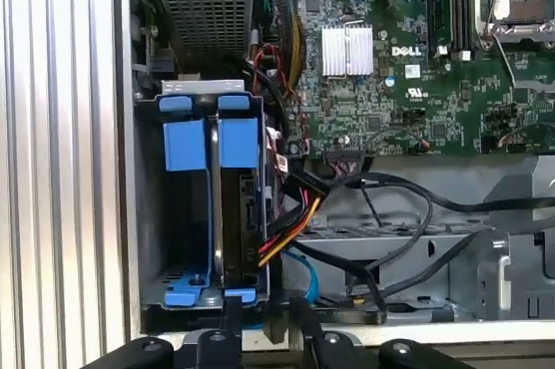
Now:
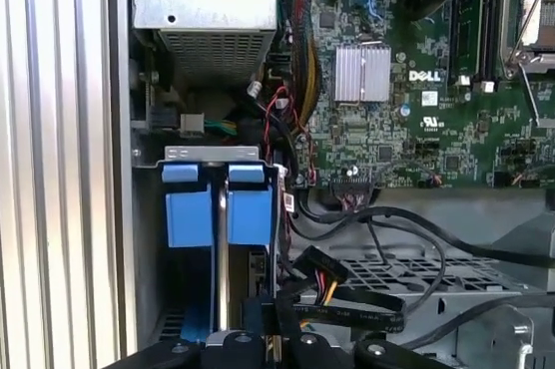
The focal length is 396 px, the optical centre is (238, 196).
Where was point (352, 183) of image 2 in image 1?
[344, 151]
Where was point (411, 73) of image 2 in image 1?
[394, 49]
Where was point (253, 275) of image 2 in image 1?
[243, 200]
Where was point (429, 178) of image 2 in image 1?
[417, 142]
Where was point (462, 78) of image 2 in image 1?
[440, 48]
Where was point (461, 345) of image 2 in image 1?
[454, 288]
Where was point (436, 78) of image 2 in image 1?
[417, 52]
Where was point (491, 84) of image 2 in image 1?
[468, 52]
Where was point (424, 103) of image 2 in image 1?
[408, 75]
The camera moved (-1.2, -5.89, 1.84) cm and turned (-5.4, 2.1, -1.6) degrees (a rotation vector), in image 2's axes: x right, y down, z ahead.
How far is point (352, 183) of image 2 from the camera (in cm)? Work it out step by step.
Match in image 1: (344, 151)
Lens distortion: small
Without the rotation = (344, 151) rotated by (5.4, -2.1, 1.6) degrees = (332, 116)
Disparity in y = 116 - 183 = -67 px
Pixels from centre = 116 - 196 = -80 px
Depth = (focal length * move down - pixels from centre * move ahead) / disparity = (396 * (-5.89) - (-80) * 1.84) / (-67) = (-2332.44 - (-147.2)) / (-67) = -2185.24 / (-67) = 32.6 cm
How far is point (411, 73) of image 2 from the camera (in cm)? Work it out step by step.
Match in image 1: (394, 49)
Lens distortion: small
Without the rotation = (394, 49) rotated by (5.4, -2.1, 1.6) degrees = (388, 12)
Disparity in y = 12 - 73 = -61 px
Pixels from centre = 12 - 196 = -184 px
Depth = (focal length * move down - pixels from centre * move ahead) / disparity = (396 * (-5.89) - (-184) * 1.84) / (-61) = (-2332.44 - (-338.56)) / (-61) = -1993.88 / (-61) = 32.7 cm
